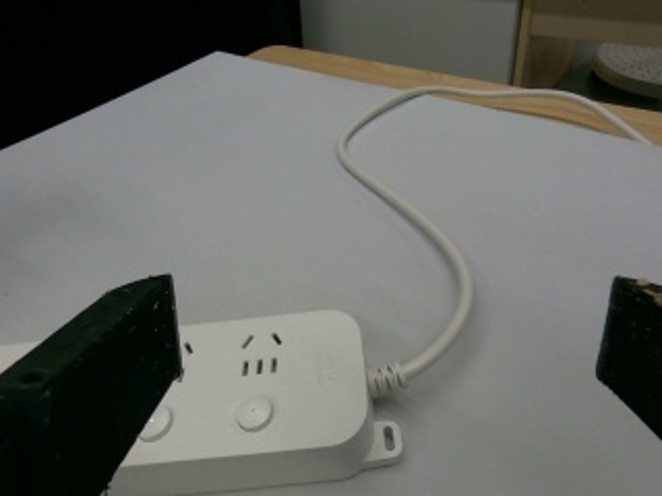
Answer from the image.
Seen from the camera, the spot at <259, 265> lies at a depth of 28.7 centimetres.
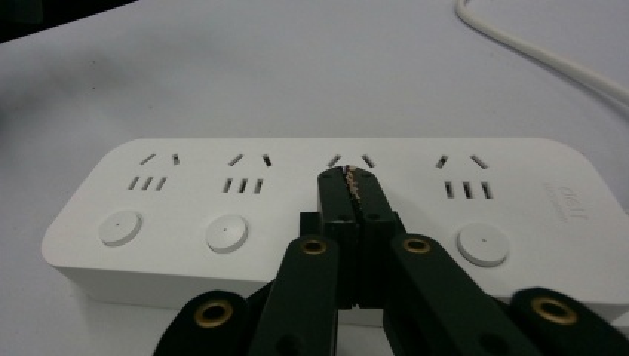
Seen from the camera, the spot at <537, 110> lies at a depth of 18.2 centimetres.
